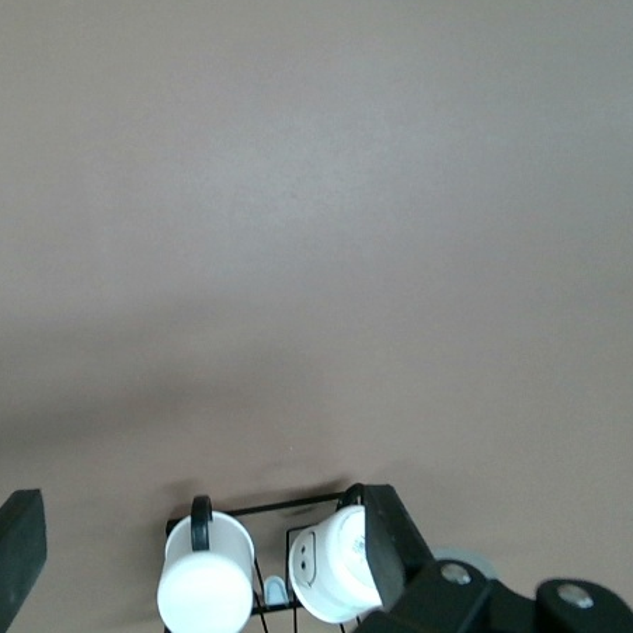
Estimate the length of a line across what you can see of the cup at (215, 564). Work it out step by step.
Actual span ≈ 8.6 cm
Edges: (164, 564), (253, 564)
Span in the image = 253 − 164 = 89 px
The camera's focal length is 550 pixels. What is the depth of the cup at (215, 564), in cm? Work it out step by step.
Depth = focal length × actual span ÷ span in the image = 550 × 8.6 ÷ 89 = 53.1 cm
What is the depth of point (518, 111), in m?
0.58
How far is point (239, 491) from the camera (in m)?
0.64
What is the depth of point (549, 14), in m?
0.57
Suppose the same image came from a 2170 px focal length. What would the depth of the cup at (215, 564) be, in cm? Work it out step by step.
Depth = focal length × actual span ÷ span in the image = 2170 × 8.6 ÷ 89 = 209.7 cm
